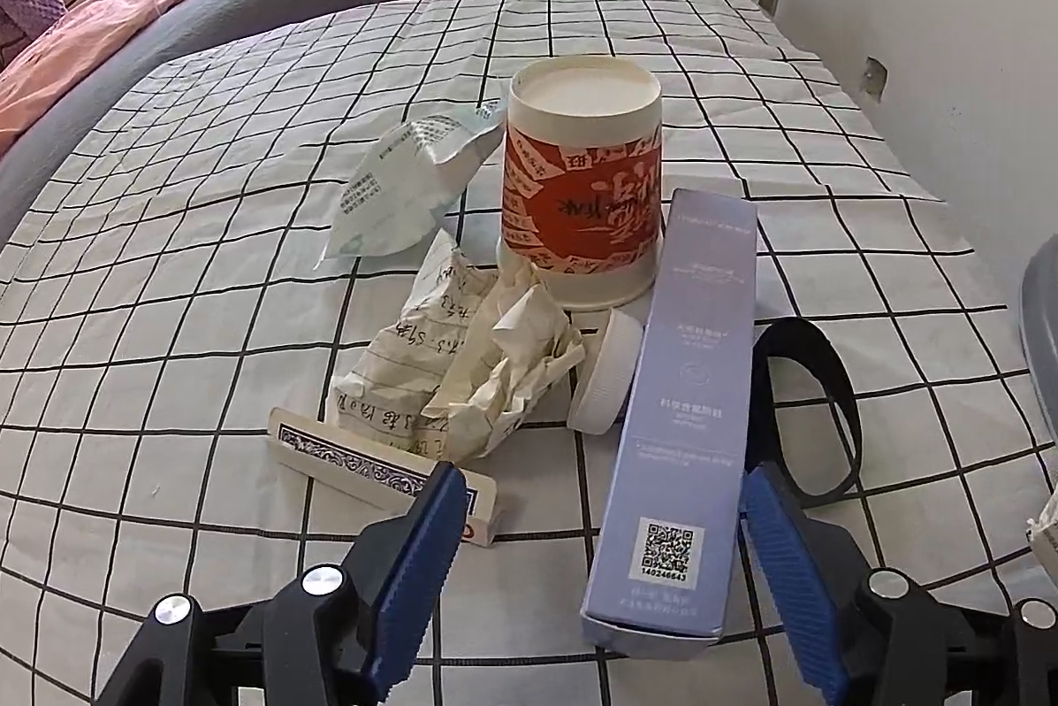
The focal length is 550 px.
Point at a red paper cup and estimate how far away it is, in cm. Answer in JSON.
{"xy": [582, 180], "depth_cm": 17.3}
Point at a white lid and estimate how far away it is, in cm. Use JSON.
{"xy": [603, 369], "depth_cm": 16.4}
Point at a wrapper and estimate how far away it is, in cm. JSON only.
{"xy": [401, 188], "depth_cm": 20.0}
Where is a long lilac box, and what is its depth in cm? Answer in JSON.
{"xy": [682, 428], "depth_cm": 13.4}
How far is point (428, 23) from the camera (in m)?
0.42
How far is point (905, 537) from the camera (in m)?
0.16
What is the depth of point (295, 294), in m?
0.21
